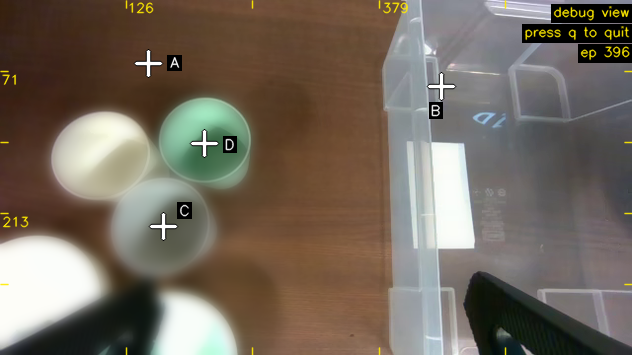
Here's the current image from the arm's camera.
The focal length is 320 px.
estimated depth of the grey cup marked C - 0.327 m
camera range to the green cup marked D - 0.348 m
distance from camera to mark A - 0.378 m
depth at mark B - 0.405 m
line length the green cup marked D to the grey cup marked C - 0.096 m
